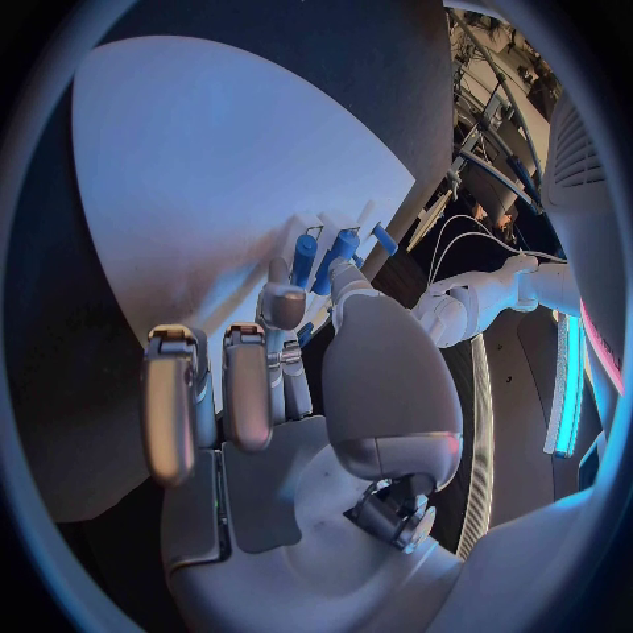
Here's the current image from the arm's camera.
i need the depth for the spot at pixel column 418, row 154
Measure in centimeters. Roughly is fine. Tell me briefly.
20 centimetres or so.

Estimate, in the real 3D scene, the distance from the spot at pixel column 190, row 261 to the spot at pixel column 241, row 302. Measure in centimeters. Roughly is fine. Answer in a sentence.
It's about 6 centimetres.

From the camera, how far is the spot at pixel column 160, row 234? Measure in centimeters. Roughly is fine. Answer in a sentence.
It's 6 centimetres away.

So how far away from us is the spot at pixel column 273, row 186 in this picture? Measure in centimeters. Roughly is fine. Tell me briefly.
9 centimetres.

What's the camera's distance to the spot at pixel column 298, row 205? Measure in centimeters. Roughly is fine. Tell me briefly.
11 centimetres or so.

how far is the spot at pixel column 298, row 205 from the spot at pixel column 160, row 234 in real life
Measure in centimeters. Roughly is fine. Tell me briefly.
Just about 9 centimetres.

